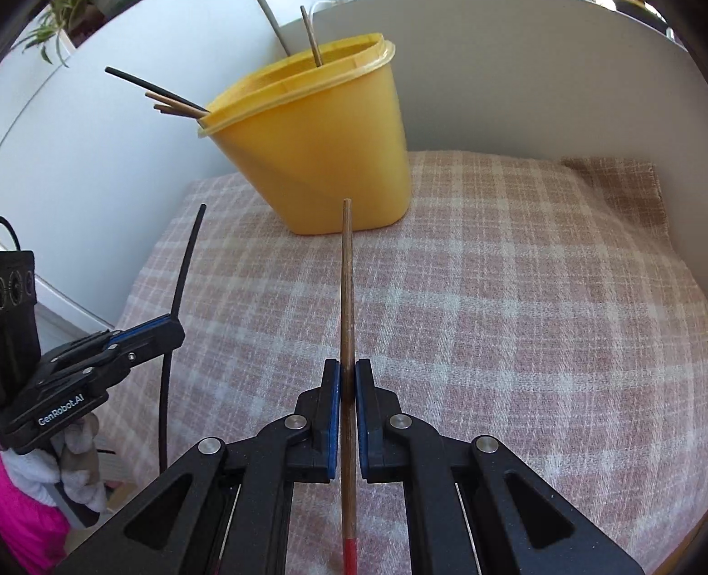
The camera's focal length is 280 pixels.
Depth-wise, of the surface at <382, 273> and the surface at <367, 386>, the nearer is the surface at <367, 386>.
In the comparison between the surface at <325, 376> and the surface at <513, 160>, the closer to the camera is the surface at <325, 376>.
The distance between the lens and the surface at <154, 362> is 9.1 in.
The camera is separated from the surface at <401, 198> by 8.2 in.
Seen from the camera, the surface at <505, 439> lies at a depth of 4.7 in.
